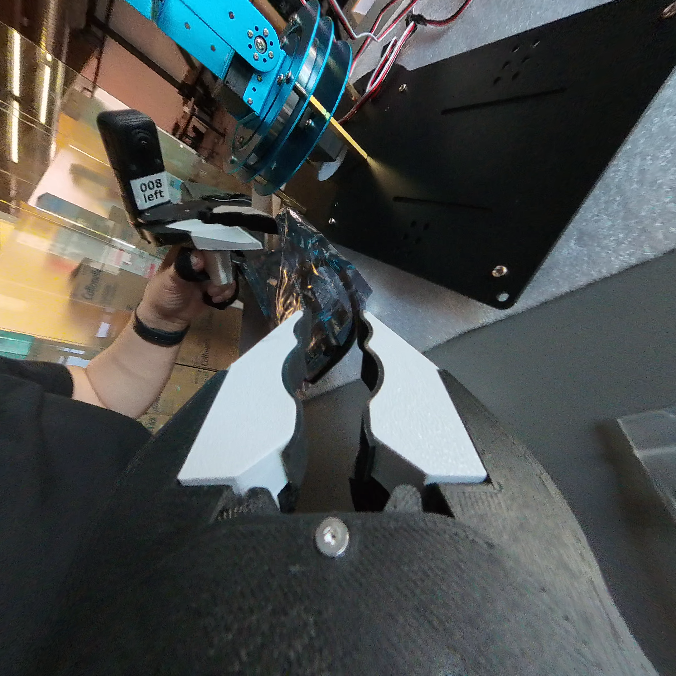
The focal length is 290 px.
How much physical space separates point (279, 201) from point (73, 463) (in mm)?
328

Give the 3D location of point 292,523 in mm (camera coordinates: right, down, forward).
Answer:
(-8, 33, 52)

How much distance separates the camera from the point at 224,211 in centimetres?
28.7

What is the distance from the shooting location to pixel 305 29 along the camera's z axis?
0.173 m

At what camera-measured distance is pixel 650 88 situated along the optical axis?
0.329 feet

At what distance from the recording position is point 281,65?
0.617 feet

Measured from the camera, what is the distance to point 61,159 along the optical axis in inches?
90.25

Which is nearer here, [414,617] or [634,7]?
[414,617]

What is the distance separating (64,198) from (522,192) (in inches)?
125.54

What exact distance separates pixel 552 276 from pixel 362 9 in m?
1.335

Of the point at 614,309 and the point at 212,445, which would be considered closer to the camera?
the point at 212,445

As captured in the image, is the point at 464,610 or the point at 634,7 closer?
the point at 464,610

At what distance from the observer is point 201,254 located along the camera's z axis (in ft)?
0.881

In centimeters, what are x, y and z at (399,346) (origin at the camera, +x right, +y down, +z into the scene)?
(2.2, 0.3, 10.5)

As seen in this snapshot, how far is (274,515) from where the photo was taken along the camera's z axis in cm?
5.4

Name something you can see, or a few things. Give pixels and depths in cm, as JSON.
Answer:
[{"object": "black base plate", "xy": [495, 171], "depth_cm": 13.5}]

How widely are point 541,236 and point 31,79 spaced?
4143mm

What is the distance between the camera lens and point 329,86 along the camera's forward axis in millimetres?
181
